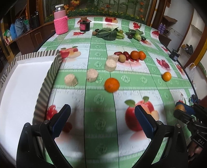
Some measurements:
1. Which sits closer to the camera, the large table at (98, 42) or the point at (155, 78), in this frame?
the point at (155, 78)
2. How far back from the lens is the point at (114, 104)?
15.5 centimeters
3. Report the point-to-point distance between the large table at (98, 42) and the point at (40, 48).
26.7 centimeters
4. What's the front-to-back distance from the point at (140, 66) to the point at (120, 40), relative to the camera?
9.4 centimeters
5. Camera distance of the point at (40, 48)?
25.3 centimeters
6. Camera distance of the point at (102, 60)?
23.0 centimeters
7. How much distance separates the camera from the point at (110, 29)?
34.4 centimeters
